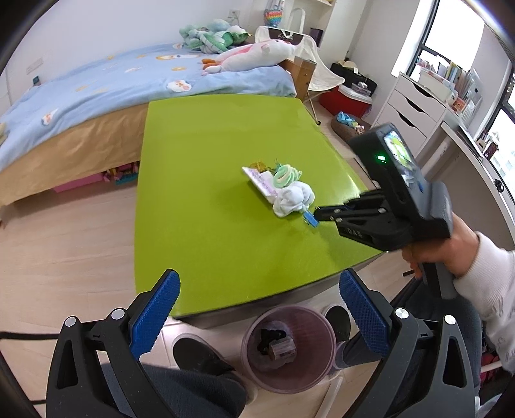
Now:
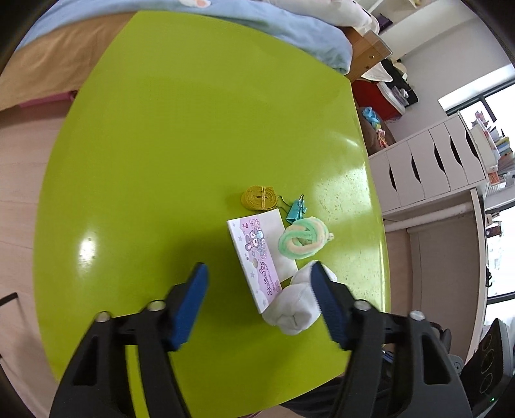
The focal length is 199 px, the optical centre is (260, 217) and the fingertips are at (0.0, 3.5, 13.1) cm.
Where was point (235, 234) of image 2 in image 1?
[247, 172]
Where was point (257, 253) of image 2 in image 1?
[260, 180]
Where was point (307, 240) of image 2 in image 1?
[283, 174]
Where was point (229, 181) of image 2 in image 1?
[238, 163]
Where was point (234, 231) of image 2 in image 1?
[246, 171]
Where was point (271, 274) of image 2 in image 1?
[270, 188]
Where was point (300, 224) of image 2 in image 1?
[280, 170]
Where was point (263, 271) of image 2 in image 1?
[265, 185]
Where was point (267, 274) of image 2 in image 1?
[268, 187]
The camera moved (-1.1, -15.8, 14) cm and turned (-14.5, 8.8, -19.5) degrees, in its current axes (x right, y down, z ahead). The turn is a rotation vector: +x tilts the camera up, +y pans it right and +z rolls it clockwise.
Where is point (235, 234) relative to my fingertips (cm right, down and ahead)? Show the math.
Match in image 1: (247, 172)
Lens distortion: small
Without the rotation = (247, 172) rotated by (14.5, -8.8, 19.5) degrees = (240, 107)
Parallax in y = 107 - 234 = -127 px
Pixels from centre = 107 - 217 = -110 px
Depth = (focal length * move down - pixels from centre * move ahead) / parallax = (199 * (-15.8) - (-110) * 14) / (-127) = (-3144.2 - (-1540)) / (-127) = -1604.2 / (-127) = 12.6 cm
Right of the camera = (x - centre x) * depth / focal length = (235 - 260) * 12.6 / 199 = -1.6 cm
Down from the camera = (y - centre y) * depth / focal length = (234 - 217) * 12.6 / 199 = 1.1 cm
From the fingertips = (right, down, depth) - fingertips = (-1.6, 1.1, 12.6) - (0.0, 3.5, 13.1) = (-1.6, -2.4, -0.5) cm
Would closing now pinch that exact spot? no
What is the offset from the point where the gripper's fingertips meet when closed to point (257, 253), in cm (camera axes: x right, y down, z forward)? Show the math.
Match in image 1: (260, 180)
Lens distortion: small
Without the rotation = (260, 180) rotated by (14.5, -8.8, 19.5) degrees = (251, 121)
Parallax in y = 121 - 253 = -132 px
Pixels from centre = 121 - 217 = -96 px
Depth = (focal length * move down - pixels from centre * move ahead) / parallax = (199 * (-15.8) - (-96) * 14) / (-132) = (-3144.2 - (-1344)) / (-132) = -1800.2 / (-132) = 13.6 cm
Right of the camera = (x - centre x) * depth / focal length = (257 - 260) * 13.6 / 199 = -0.2 cm
Down from the camera = (y - centre y) * depth / focal length = (253 - 217) * 13.6 / 199 = 2.5 cm
From the fingertips = (right, down, depth) - fingertips = (-0.2, 2.5, 13.6) - (0.0, 3.5, 13.1) = (-0.2, -1.0, 0.5) cm
Would closing now pinch that exact spot? maybe
